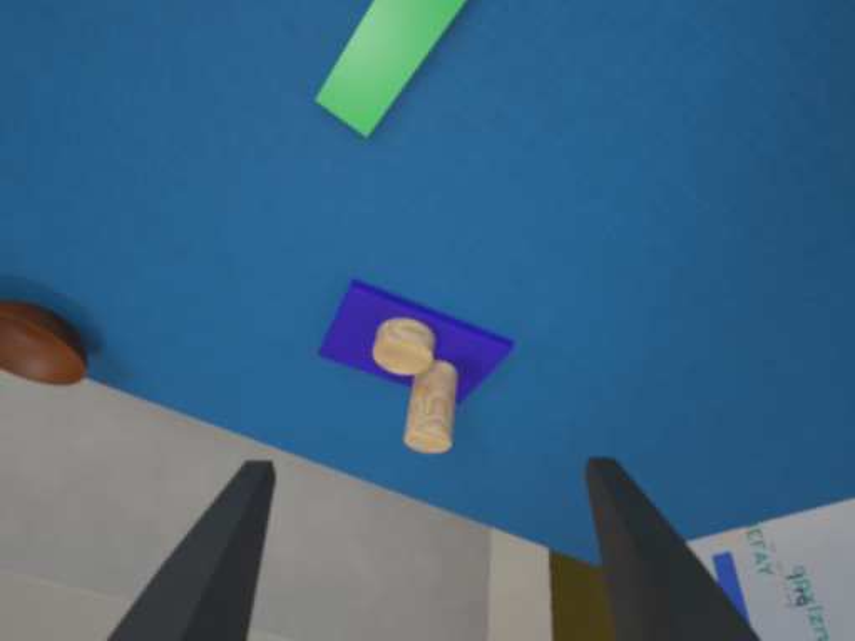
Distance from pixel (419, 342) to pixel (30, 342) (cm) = 34.9
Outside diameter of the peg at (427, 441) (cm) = 3.4
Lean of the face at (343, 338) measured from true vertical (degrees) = 90
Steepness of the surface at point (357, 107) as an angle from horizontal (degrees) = 0
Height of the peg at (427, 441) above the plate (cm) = 6.0
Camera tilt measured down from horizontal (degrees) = 41
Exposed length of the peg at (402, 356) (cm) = 1.7
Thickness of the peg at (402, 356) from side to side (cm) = 4.3
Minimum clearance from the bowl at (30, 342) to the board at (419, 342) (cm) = 18.9
